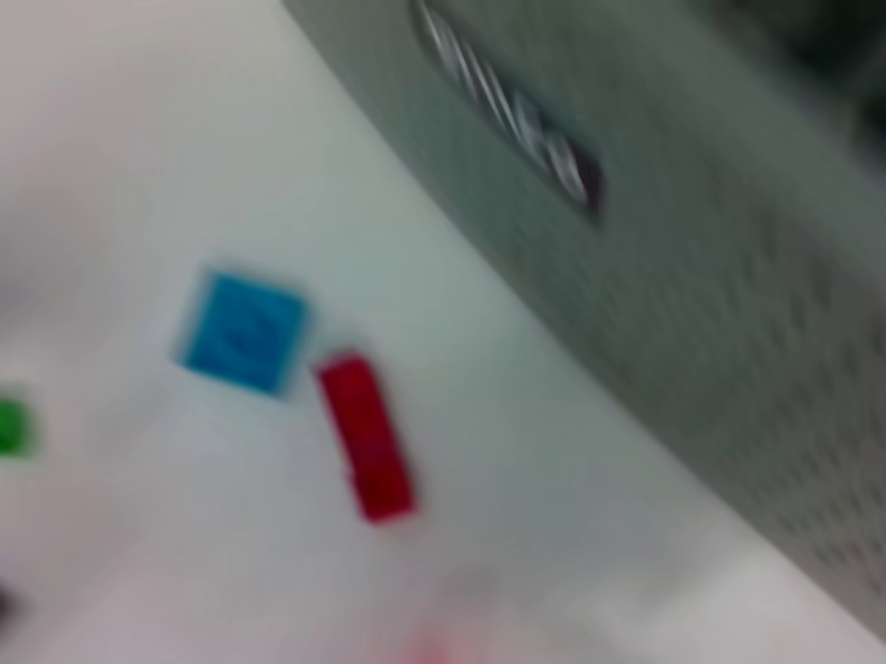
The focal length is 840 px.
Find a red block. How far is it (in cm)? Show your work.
Position in the image: (380, 476)
Edge pixels: (341, 355), (392, 516)
Apparent span = sqrt((392 - 341)^2 + (516 - 355)^2) = 169 px
True span: about 4.9 cm
Depth = focal length * true span / apparent span = 840 * 4.9 / 169 = 24.4 cm
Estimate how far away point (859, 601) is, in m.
0.209
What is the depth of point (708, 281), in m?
0.142
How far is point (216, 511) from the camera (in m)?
0.248
